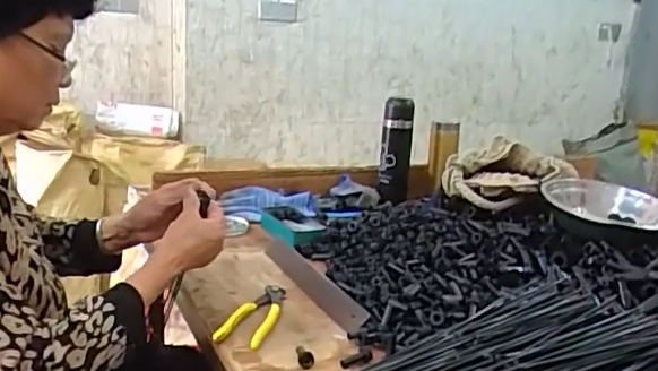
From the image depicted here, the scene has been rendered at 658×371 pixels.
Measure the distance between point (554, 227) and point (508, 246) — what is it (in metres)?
0.09

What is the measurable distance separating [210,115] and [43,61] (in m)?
1.77

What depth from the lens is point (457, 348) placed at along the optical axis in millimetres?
680

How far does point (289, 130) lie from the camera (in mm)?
2830

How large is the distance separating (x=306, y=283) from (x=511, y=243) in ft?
1.12

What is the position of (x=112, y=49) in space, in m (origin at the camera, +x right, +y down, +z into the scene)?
(-0.924, -0.582, 2.715)

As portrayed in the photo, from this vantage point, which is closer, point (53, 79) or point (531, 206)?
point (53, 79)

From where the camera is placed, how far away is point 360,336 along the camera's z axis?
768 mm

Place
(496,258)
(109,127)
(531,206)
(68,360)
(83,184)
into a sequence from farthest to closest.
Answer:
(109,127) > (83,184) > (531,206) > (496,258) > (68,360)

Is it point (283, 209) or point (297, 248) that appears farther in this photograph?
point (283, 209)

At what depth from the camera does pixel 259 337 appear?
0.76 metres

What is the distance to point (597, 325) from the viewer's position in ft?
2.35

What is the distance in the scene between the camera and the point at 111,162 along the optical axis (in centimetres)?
210.2

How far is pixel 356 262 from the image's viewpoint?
37.63 inches

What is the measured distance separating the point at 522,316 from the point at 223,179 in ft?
2.24

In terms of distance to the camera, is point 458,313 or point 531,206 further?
point 531,206

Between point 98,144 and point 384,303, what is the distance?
1546 mm

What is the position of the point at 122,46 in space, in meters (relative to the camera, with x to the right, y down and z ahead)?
(-0.881, -0.591, 2.714)

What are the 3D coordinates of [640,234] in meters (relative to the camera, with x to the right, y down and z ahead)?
(0.470, 0.074, 0.959)

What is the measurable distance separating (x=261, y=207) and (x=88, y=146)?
3.777 feet

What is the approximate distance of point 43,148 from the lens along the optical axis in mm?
1985

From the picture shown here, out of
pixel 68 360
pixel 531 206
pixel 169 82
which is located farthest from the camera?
pixel 169 82

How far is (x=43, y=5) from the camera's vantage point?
75.5 centimetres
